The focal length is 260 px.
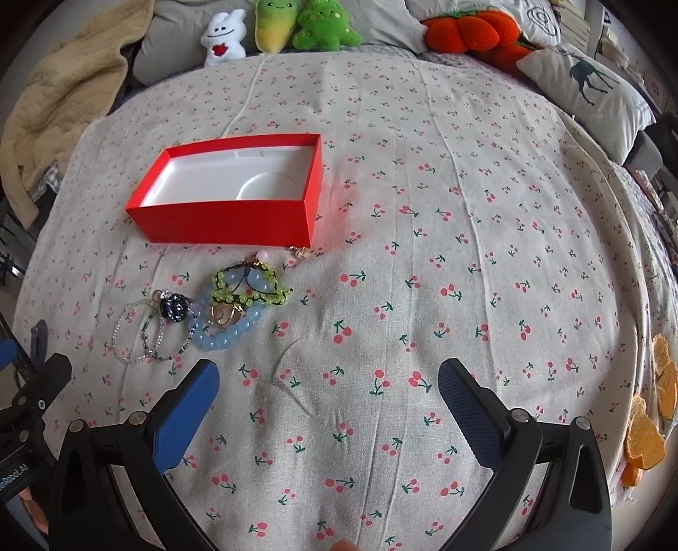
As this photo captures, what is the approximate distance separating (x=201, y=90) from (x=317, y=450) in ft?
1.86

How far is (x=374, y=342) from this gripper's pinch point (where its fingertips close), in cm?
5.5

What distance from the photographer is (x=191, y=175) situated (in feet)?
0.73

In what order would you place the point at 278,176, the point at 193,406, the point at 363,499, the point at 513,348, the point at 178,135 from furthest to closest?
the point at 178,135 → the point at 278,176 → the point at 513,348 → the point at 363,499 → the point at 193,406

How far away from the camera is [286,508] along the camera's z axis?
12.1cm

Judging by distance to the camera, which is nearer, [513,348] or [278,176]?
[513,348]

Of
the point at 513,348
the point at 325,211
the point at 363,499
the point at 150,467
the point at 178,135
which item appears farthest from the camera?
the point at 178,135

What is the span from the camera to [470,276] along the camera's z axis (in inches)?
7.69

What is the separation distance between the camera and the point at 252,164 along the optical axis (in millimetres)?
222

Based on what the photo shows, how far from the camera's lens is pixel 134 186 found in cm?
27.0

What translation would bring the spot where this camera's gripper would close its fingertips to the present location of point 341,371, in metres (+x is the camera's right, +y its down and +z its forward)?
(0.005, 0.020, 0.036)

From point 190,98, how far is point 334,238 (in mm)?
430

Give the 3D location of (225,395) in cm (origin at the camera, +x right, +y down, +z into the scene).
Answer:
(-7.4, 7.6, 16.1)

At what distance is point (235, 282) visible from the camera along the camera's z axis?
0.20m

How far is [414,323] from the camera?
18.2cm

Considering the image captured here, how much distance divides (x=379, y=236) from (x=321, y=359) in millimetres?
110

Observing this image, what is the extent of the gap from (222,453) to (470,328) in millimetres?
200

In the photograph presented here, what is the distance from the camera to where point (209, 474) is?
129 millimetres

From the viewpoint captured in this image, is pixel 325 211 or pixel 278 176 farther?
pixel 325 211

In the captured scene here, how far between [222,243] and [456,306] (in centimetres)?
20.7

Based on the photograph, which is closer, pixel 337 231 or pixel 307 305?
pixel 307 305

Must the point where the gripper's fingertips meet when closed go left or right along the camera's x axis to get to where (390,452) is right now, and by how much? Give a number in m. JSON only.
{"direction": "right", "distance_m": 0.035}

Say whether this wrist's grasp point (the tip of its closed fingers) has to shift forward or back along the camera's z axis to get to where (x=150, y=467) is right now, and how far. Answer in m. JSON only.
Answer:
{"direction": "back", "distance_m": 0.088}

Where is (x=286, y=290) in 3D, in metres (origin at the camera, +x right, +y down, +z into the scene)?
(-0.035, 0.003, 0.200)

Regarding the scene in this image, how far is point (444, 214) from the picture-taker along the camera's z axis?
0.738 ft

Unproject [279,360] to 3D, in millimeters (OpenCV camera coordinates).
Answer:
(-37, 51, 173)

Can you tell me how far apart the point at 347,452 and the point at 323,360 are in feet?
0.21
